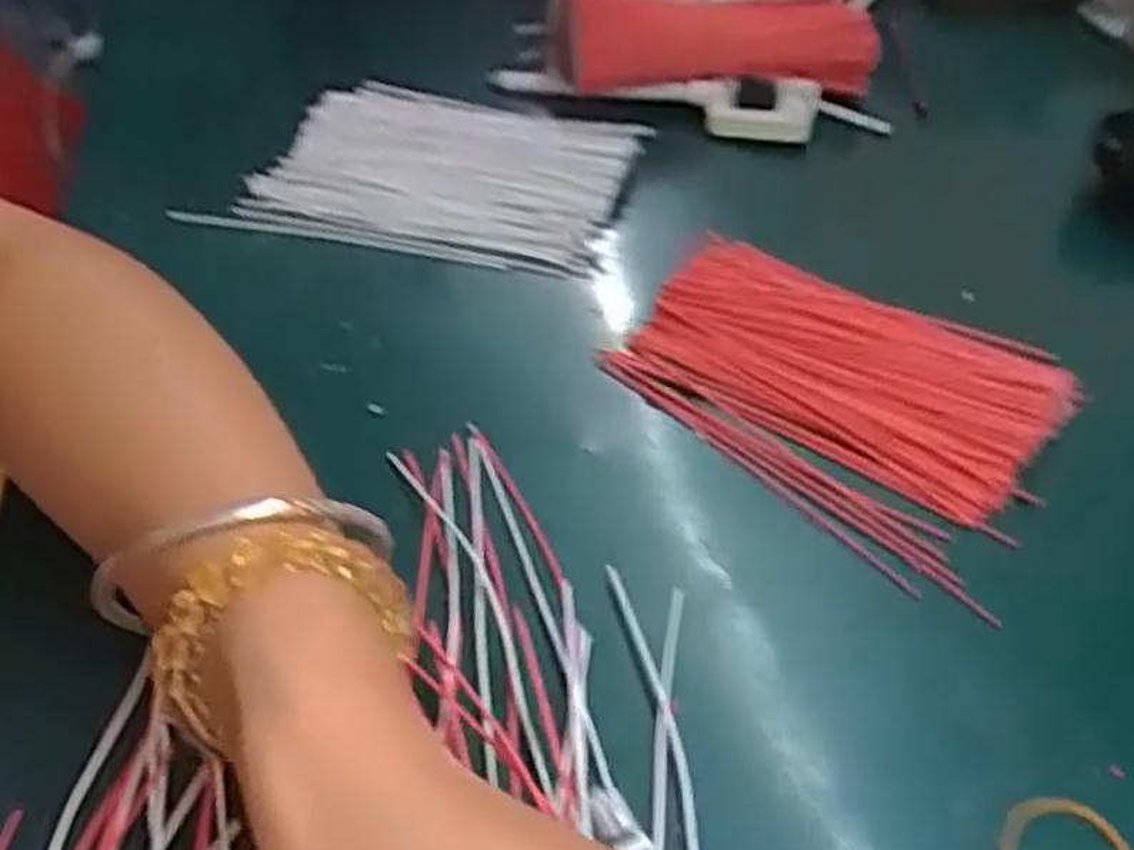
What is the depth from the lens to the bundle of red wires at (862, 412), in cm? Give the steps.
Edge pixels: (615, 350), (1032, 501)
Physical size across the line of sight ≈ 15.7 cm
Apparent size = √((1032 − 615)² + (501 − 350)²) = 443 px
Focal length ≈ 1020 px
Depth = focal length × physical size ÷ apparent size = 1020 × 15.7 ÷ 443 = 36.1 cm
